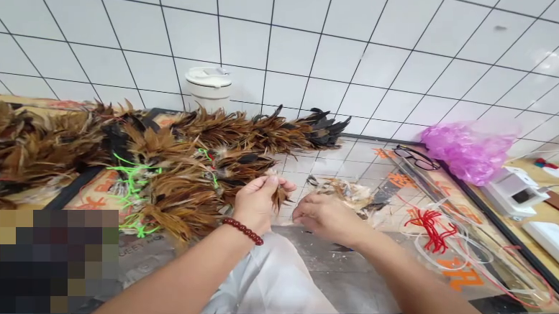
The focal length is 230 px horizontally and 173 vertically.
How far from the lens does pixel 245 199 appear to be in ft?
0.998

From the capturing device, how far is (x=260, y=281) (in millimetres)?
354

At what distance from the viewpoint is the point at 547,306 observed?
27.2 cm

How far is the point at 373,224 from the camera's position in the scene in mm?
368

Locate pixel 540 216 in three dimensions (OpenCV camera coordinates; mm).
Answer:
(653, 195, 511)

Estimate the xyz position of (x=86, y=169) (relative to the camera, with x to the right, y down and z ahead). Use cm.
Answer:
(-33.3, 3.1, 41.0)

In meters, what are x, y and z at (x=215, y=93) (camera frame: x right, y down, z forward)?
(-0.129, -0.164, 0.513)

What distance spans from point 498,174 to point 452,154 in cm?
11.6

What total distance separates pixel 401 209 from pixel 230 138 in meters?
0.405

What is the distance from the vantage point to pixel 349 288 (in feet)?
3.166

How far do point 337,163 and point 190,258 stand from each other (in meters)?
0.684

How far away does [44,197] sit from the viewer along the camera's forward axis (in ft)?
1.177

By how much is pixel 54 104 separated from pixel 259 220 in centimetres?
66.8

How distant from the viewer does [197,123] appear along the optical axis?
50.0cm

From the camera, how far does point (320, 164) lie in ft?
2.702

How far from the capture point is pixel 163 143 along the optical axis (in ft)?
1.188

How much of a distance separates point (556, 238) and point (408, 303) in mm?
428

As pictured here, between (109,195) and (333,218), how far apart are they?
0.355m
